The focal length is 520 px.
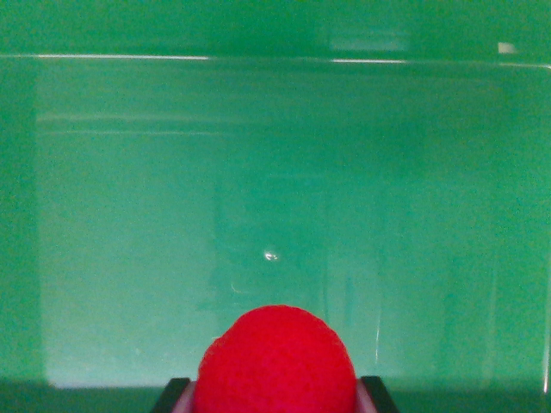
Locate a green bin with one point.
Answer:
(275, 172)

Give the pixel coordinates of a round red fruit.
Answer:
(275, 366)

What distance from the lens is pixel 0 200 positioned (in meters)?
0.211

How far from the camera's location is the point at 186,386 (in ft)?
0.466

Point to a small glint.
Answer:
(271, 255)

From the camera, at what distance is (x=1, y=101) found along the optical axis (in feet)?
0.675

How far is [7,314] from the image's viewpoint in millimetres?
216
